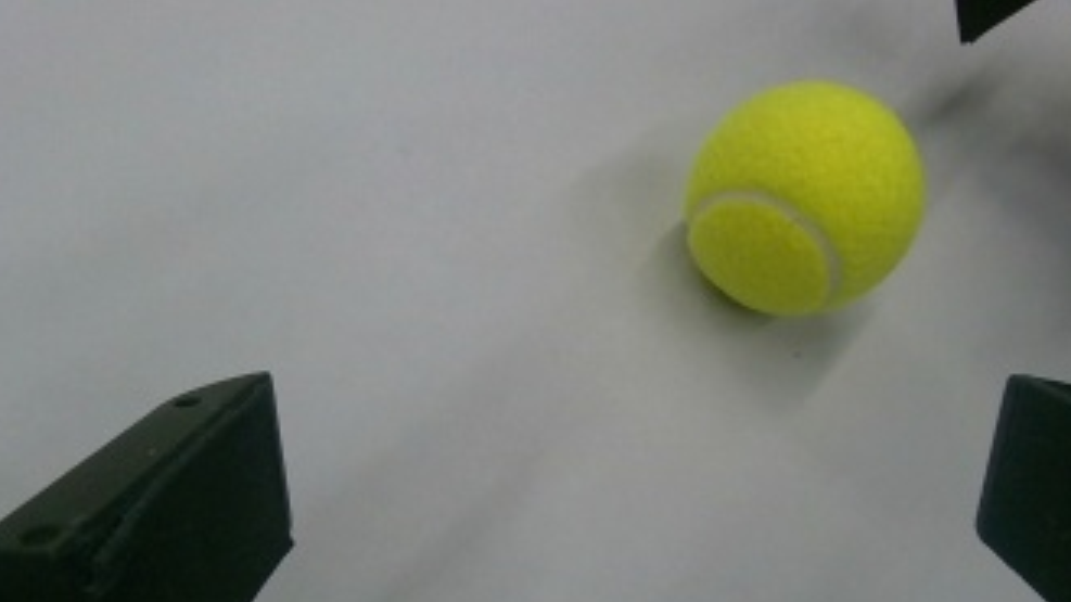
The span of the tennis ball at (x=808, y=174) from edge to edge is 6 centimetres.
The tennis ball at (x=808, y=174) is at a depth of 18 centimetres.
